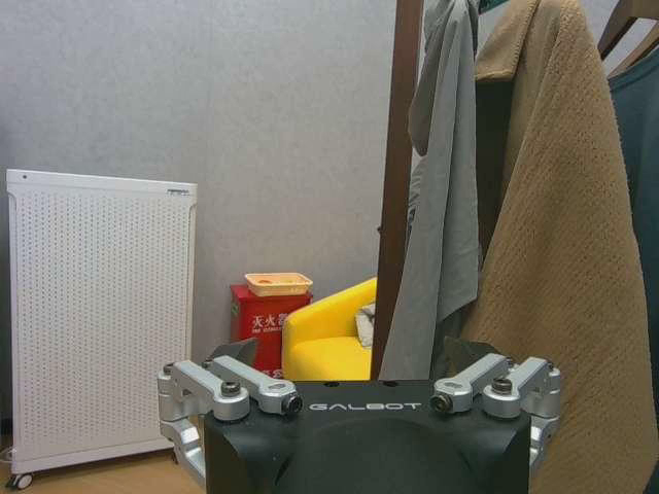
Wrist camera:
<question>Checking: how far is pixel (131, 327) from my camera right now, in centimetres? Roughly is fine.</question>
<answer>Somewhere near 118 centimetres.</answer>
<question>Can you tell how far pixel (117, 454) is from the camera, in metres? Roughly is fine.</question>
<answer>About 1.25 metres from the camera.</answer>
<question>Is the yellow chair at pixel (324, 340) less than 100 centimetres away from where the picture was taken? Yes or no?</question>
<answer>No</answer>
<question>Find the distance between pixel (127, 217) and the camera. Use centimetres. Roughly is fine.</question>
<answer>I'd estimate 112 centimetres.</answer>
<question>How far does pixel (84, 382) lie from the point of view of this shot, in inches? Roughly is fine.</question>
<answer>The camera is 46 inches from pixel (84, 382).</answer>
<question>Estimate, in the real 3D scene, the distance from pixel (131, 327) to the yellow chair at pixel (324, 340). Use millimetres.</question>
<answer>Looks like 657 millimetres.</answer>
